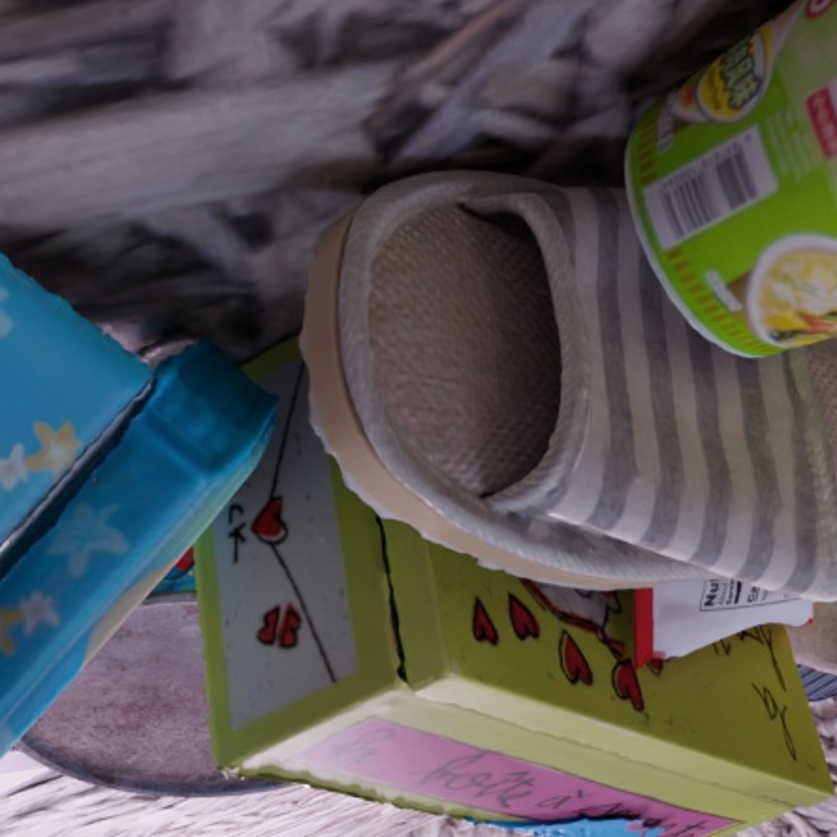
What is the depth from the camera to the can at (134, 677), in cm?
56.7
